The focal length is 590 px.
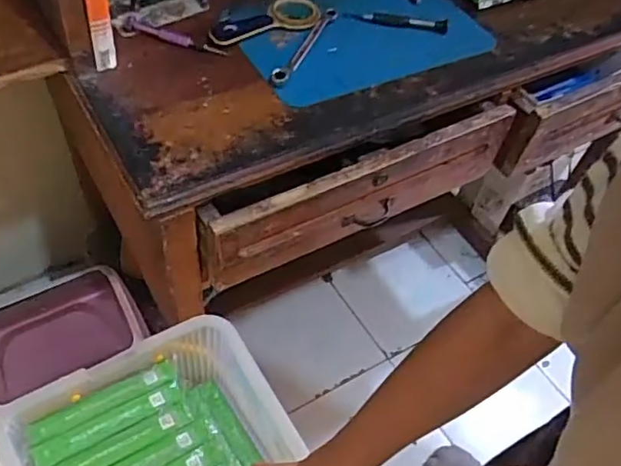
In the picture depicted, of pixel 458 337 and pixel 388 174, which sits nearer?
pixel 458 337

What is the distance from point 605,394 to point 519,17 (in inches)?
26.38

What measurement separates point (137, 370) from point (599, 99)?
65.1cm

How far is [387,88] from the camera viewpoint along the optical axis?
680mm

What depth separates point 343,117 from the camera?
2.144 ft

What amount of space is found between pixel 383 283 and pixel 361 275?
0.056 meters

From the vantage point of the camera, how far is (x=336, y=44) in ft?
2.403

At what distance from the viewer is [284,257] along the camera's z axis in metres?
0.666

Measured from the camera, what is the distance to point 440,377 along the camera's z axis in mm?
430

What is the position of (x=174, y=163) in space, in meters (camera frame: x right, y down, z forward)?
(-0.136, -0.069, 0.586)

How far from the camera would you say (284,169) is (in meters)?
0.615

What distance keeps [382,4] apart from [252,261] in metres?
0.377

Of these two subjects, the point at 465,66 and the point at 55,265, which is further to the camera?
the point at 55,265

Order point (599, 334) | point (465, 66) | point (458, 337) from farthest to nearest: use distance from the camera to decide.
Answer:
point (465, 66)
point (458, 337)
point (599, 334)

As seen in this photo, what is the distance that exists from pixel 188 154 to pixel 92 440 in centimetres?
29.8

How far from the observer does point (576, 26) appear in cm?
80.9

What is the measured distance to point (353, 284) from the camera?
1.430 metres

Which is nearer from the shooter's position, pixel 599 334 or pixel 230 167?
pixel 599 334

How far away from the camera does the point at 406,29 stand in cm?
75.7

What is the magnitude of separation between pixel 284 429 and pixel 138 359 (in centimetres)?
16.6

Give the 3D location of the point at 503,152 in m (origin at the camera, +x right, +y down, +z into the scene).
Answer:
(0.244, -0.101, 0.785)

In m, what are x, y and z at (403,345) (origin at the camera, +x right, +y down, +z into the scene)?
(0.211, 0.257, 1.348)

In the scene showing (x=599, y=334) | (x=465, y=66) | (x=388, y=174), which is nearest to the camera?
(x=599, y=334)
